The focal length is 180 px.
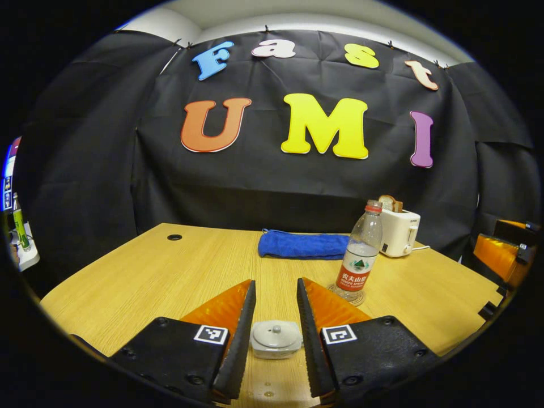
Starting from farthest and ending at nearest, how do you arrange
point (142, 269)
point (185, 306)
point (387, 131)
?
point (387, 131)
point (142, 269)
point (185, 306)

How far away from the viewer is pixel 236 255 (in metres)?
0.492

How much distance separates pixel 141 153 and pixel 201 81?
482 millimetres

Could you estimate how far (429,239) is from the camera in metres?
0.568

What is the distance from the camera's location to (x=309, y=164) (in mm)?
660

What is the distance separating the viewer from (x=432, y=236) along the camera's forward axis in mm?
563

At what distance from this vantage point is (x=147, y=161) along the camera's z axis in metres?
0.679

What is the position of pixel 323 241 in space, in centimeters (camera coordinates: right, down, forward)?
(16.9, 14.0, 56.3)

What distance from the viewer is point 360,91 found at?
1.932ft

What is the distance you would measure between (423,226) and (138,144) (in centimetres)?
135.9

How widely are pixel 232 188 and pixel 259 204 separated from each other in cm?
12.5

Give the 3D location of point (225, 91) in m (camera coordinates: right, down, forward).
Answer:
(-0.217, -0.575, 0.651)

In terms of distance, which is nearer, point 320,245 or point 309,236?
point 320,245

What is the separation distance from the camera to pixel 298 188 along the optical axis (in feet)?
2.196

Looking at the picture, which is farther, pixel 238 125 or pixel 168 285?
pixel 238 125

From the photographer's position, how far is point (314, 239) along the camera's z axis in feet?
1.896

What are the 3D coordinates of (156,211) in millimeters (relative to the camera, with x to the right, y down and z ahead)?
(-533, 35, 716)

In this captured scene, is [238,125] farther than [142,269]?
Yes

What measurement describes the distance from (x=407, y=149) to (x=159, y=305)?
0.992 meters

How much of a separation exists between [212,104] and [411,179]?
947 mm

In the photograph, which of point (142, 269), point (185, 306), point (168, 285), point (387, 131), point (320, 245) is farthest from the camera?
point (387, 131)

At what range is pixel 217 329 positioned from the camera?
6.3 centimetres

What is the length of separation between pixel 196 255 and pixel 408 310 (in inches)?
21.29
